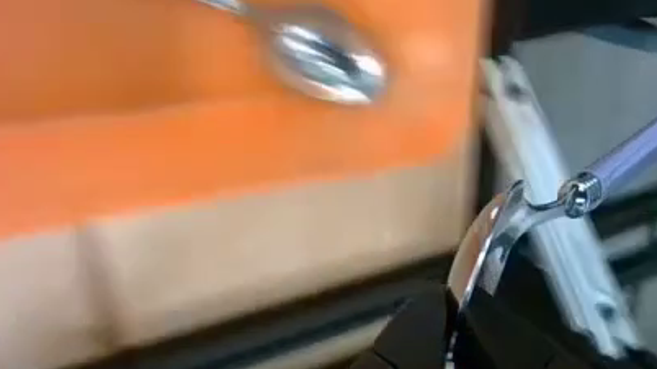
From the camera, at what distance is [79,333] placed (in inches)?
9.17

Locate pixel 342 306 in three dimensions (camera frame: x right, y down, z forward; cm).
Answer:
(0.8, 6.1, 26.2)

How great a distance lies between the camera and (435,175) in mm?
268

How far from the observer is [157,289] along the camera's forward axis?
23.8 cm

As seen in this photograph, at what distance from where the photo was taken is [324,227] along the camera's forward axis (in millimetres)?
257

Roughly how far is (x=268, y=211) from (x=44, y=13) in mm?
108

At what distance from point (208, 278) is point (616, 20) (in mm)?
253

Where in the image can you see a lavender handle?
(634,157)

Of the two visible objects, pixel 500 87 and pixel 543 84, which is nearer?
pixel 500 87

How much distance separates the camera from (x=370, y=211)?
26.3 centimetres

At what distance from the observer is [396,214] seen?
269mm

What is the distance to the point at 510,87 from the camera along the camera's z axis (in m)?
0.244

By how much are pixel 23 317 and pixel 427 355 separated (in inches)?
7.97

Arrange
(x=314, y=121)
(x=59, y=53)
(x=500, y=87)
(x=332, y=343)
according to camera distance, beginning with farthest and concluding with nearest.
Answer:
1. (x=332, y=343)
2. (x=500, y=87)
3. (x=314, y=121)
4. (x=59, y=53)

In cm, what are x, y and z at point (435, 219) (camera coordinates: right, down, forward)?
(5.8, 1.9, 28.0)

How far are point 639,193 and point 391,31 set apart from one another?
0.218 meters

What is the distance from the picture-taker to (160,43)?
199 millimetres

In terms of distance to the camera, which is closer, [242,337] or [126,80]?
[126,80]
